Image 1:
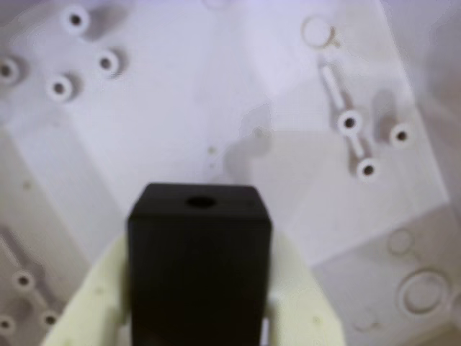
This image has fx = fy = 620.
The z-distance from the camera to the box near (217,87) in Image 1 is 12.7 centimetres.
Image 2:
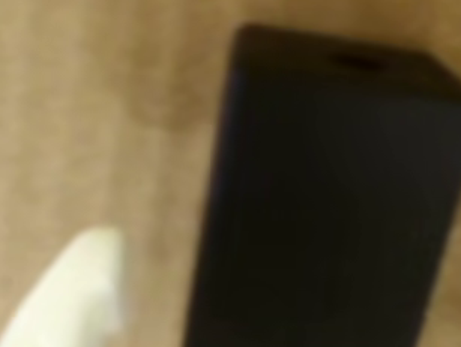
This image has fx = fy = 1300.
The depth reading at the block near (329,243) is 11.7 centimetres.
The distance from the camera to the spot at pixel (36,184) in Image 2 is 13.3 centimetres.
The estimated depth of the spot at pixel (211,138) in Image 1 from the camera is 13.2 centimetres.
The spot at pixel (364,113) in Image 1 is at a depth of 12.9 centimetres.
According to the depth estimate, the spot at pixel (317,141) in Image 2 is 11.3 centimetres from the camera.
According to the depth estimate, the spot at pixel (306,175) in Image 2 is 11.5 centimetres from the camera.
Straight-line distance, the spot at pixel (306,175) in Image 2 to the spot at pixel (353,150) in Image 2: 0.5 centimetres.
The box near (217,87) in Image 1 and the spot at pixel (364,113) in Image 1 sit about 3.1 centimetres from each other.
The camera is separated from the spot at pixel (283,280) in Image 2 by 11.9 centimetres.
